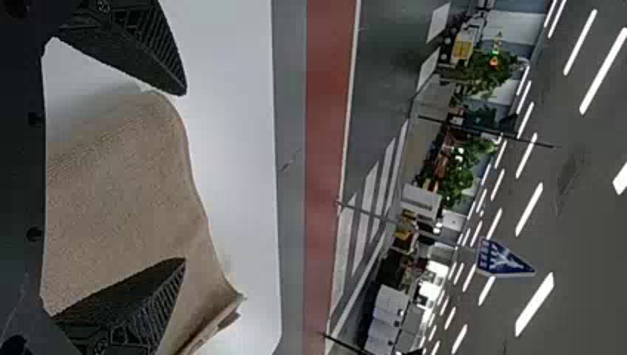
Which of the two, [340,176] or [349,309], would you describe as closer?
[340,176]

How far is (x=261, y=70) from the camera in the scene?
1.475 feet

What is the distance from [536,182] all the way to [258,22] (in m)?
7.567

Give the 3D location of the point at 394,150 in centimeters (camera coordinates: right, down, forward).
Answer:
(153.2, -49.6, 610.6)

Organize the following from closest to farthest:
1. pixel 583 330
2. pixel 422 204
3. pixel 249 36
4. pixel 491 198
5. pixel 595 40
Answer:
1. pixel 249 36
2. pixel 583 330
3. pixel 595 40
4. pixel 422 204
5. pixel 491 198

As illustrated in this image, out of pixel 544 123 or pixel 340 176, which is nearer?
pixel 340 176

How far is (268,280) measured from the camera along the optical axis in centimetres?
67.1

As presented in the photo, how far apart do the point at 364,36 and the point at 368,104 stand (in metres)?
0.943

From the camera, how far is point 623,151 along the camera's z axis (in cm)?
353.2

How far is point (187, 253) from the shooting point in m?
0.410

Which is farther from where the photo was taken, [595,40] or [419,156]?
[419,156]

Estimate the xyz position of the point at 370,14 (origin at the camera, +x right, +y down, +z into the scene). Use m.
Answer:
(0.538, -1.538, 3.021)

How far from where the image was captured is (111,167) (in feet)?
0.989

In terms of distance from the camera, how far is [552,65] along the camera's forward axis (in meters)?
8.330

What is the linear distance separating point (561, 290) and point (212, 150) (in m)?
4.996

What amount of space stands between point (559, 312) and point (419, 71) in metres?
4.491

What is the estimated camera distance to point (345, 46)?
2713mm

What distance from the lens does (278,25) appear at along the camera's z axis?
1.788 m

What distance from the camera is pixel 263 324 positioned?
0.719m

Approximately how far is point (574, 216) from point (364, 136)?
9.934ft

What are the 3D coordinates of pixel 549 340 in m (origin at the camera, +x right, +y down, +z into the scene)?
(2.840, 1.987, 3.819)

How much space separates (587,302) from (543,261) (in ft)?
5.328

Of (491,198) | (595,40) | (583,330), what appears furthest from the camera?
(491,198)
